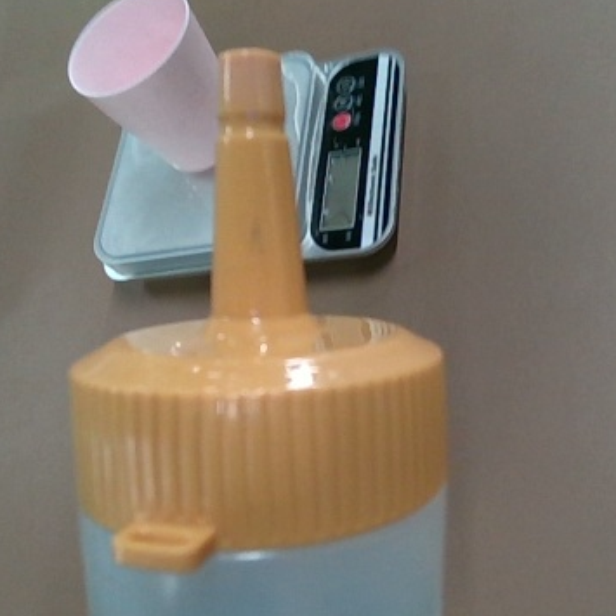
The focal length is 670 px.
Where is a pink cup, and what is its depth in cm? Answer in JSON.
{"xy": [144, 42], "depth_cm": 37.3}
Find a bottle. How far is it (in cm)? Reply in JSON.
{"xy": [261, 443], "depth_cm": 8.1}
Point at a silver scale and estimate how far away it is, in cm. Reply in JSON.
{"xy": [346, 103], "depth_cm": 41.9}
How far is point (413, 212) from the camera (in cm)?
39.6
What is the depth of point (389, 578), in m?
0.095
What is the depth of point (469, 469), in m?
0.328
